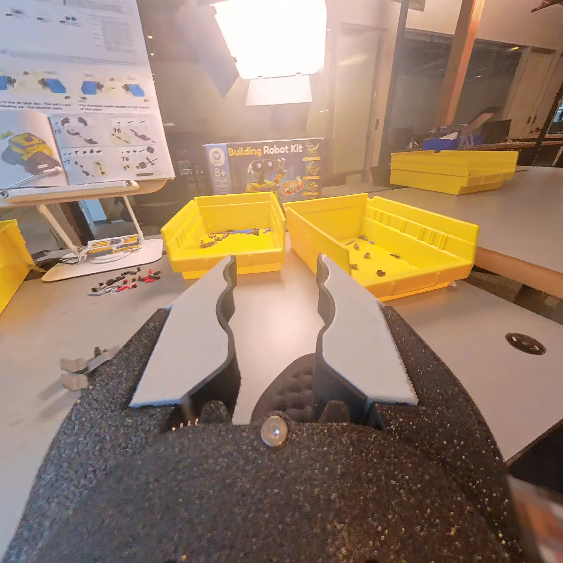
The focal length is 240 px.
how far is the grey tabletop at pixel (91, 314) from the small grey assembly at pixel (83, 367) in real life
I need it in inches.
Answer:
Looks like 5.3 in.
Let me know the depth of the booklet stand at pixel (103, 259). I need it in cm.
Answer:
It's 53.8 cm away.
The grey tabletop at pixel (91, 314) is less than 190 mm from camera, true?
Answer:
nope
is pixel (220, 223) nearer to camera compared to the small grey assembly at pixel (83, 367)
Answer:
nope
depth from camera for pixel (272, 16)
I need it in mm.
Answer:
Roughly 457 mm from the viewpoint.
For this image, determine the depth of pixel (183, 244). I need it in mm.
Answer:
I'd say 476 mm.
